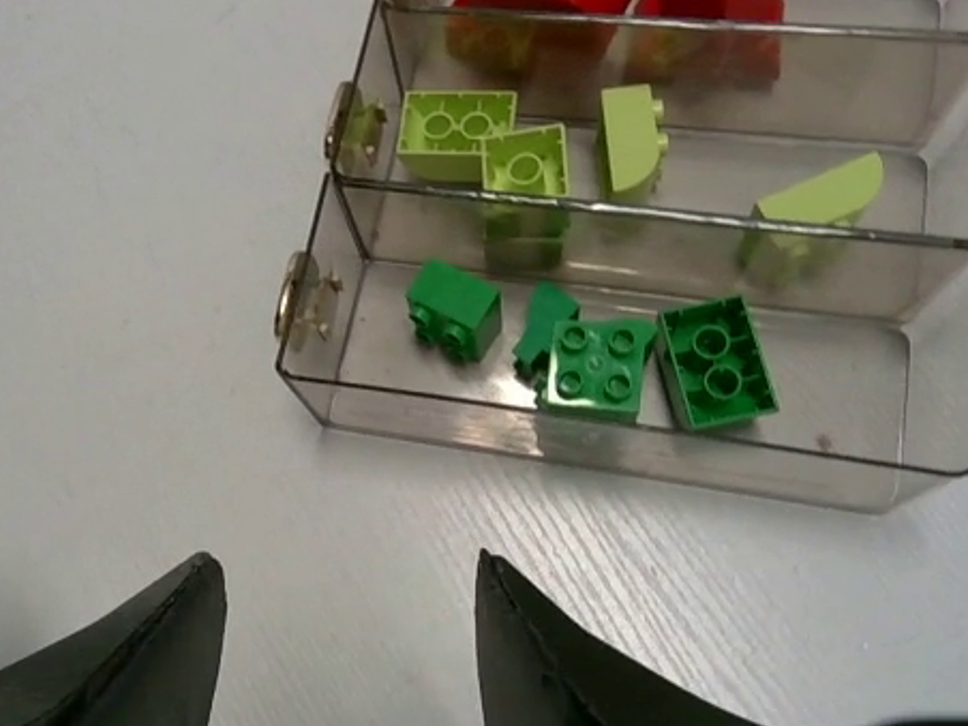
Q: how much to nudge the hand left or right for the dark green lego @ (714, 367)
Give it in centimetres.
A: right 12.7
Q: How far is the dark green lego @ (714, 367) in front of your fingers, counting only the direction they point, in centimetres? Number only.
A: 14.7
